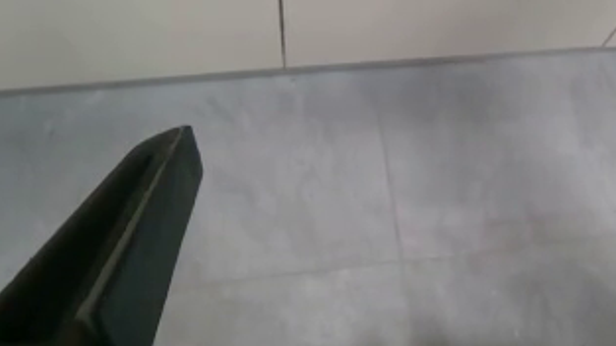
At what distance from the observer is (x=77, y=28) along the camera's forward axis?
0.570 metres

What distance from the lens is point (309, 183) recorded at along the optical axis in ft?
2.518

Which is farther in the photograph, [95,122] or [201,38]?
[95,122]

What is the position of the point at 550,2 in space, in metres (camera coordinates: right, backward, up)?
(0.242, -0.615, 0.171)

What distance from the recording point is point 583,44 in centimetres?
70.8

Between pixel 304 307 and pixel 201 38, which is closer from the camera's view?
pixel 201 38

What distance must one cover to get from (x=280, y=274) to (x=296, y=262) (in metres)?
0.022

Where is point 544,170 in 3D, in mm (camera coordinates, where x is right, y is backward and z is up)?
(300, -783, 5)

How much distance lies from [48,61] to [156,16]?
0.122 metres

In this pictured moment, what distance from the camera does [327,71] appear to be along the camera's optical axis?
0.805 metres

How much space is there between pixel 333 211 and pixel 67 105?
332 millimetres

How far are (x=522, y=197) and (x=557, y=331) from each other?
0.167 metres

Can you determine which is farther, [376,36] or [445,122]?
[445,122]

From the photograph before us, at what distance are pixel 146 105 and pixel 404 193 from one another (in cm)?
32.3

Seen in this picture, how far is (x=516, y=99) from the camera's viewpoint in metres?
0.807

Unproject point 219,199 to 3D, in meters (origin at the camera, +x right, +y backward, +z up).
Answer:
(-0.099, -0.761, -0.030)

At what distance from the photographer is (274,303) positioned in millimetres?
735

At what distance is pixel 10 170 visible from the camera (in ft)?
2.497

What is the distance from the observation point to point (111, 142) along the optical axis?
0.774 metres

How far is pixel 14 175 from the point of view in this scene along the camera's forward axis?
0.760 metres

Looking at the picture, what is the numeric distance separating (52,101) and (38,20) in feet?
0.827
